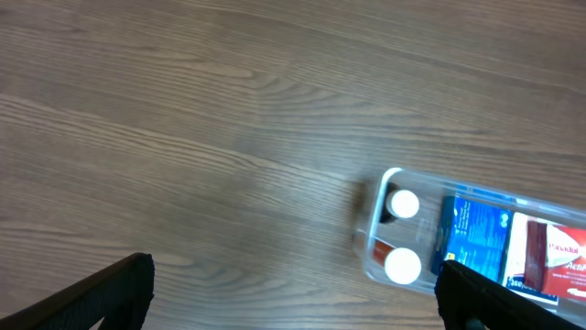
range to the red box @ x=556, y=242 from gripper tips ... 43 cm
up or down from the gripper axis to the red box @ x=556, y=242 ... down
